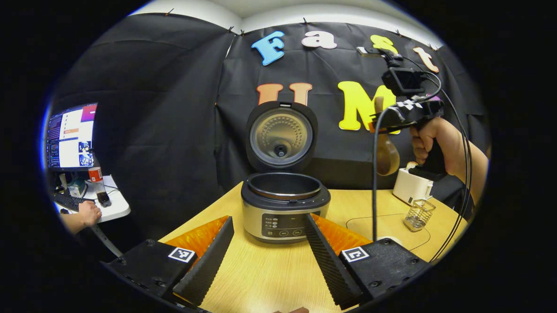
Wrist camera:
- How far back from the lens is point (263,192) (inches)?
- 12.0 in
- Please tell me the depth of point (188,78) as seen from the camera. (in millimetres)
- 650 mm
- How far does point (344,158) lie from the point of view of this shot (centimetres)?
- 67.5 cm
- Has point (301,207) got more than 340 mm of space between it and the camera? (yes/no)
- no
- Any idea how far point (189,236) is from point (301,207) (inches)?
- 8.6 in
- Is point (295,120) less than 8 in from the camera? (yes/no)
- no
